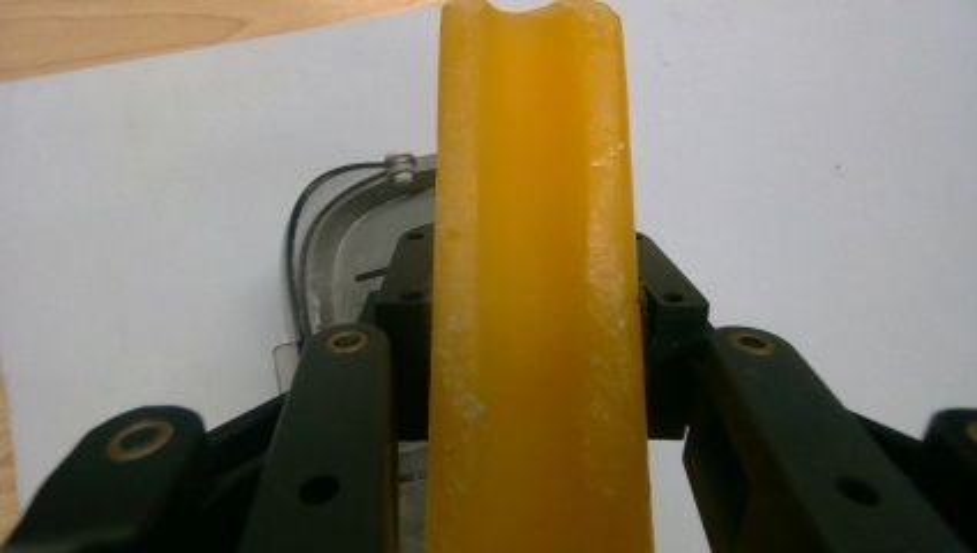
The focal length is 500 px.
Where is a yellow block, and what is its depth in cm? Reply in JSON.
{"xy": [538, 482], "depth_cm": 7.2}
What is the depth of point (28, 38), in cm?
20.9
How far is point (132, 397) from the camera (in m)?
0.175
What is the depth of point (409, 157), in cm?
16.0
